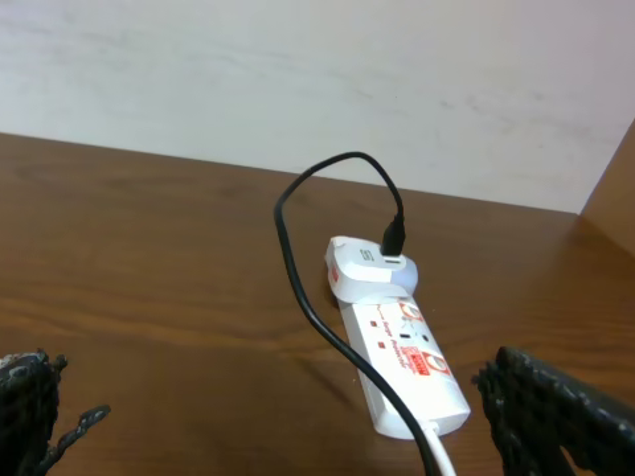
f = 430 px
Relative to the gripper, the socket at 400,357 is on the right.
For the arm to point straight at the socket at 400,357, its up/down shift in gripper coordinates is 0.135 m down.
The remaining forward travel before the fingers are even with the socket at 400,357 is 0.171 m.
